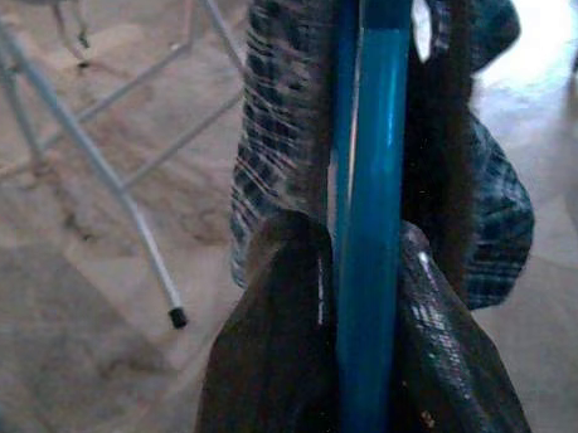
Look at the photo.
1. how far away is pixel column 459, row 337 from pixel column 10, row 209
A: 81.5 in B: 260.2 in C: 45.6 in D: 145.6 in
C
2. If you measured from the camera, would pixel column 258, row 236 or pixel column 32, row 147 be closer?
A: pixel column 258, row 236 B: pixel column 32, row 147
A
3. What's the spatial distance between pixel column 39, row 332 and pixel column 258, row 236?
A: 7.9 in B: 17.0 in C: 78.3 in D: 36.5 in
D
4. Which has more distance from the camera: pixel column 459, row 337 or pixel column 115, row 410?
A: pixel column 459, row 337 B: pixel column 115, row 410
B
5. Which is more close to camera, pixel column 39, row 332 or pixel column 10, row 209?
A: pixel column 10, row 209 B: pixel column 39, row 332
B
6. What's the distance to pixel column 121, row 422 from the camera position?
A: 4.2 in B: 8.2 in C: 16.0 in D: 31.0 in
D
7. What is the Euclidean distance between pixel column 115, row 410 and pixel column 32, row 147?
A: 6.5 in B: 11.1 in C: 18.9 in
C
